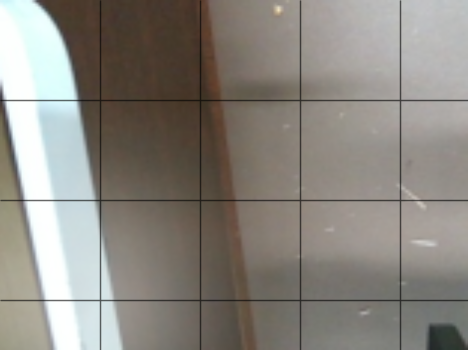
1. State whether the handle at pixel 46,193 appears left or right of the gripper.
left
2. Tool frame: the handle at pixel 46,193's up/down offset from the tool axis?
5.5 centimetres up
